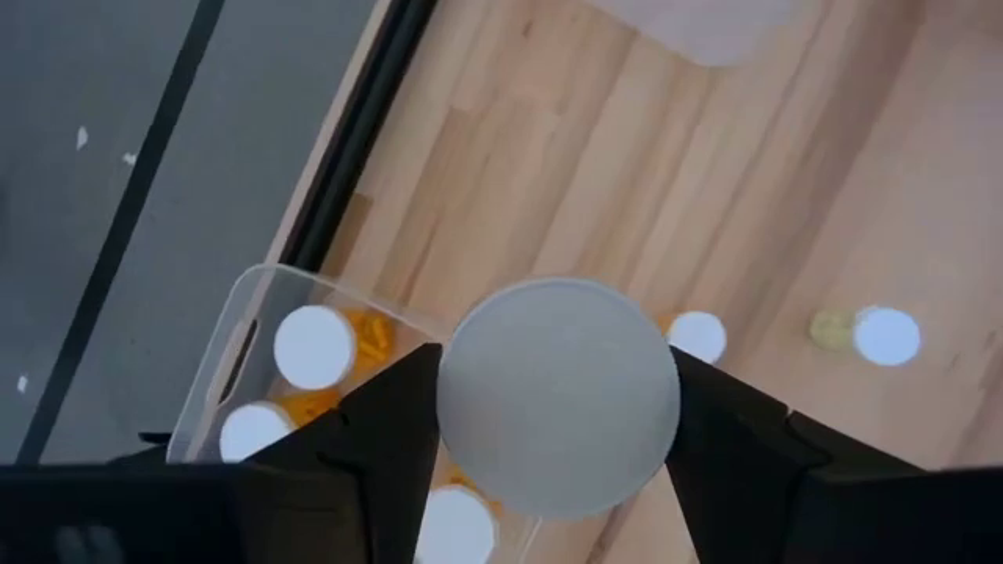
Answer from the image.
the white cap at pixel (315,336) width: 0.04 m
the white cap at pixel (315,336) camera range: 0.26 m
